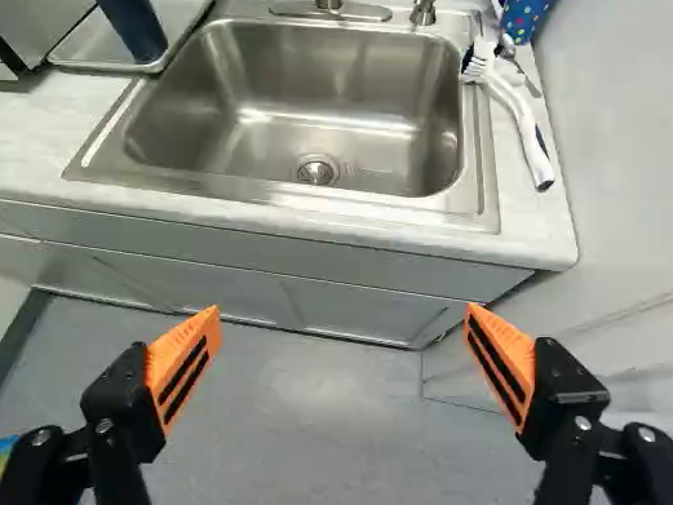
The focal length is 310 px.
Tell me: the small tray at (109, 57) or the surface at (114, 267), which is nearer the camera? the small tray at (109, 57)
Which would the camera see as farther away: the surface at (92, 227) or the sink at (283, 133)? the sink at (283, 133)
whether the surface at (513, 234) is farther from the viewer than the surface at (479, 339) yes
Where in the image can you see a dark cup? (123, 0)
